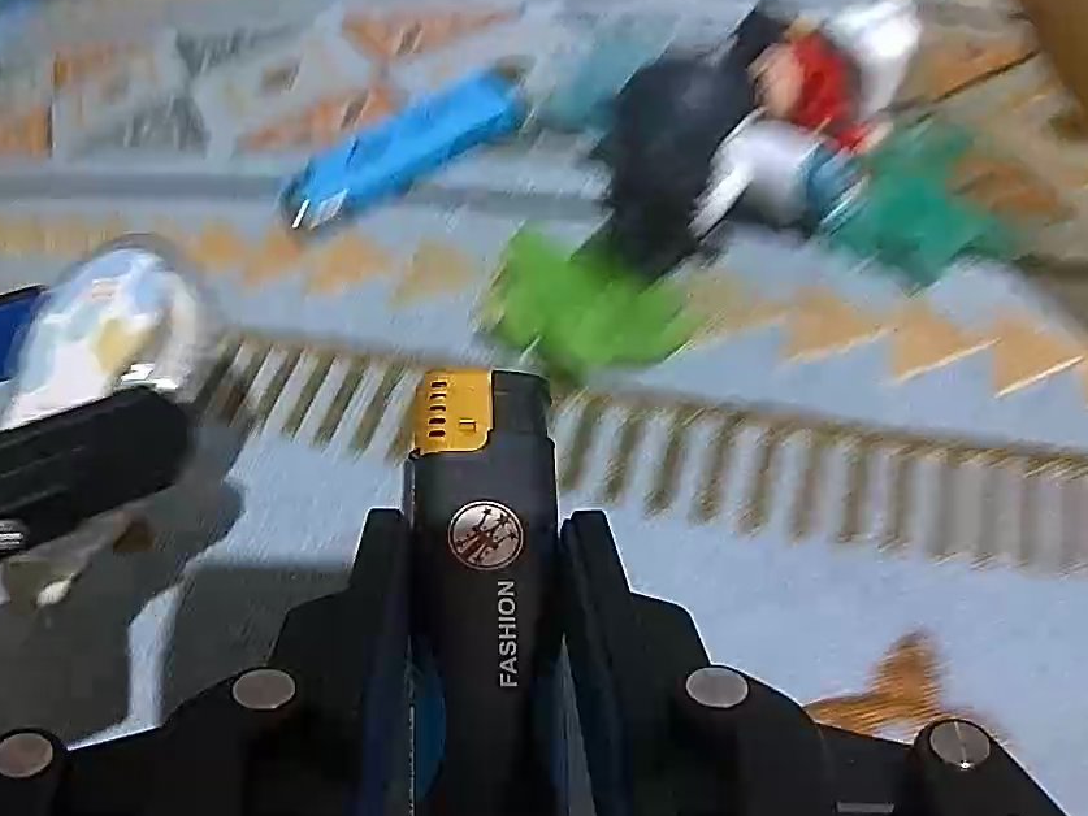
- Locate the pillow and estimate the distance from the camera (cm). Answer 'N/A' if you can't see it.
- N/A
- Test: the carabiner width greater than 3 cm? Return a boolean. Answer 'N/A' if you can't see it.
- N/A
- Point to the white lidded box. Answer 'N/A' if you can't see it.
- N/A
- Give the pixel coordinates of a gold cap. Answer 'N/A' if you can't see it.
- x=454, y=415
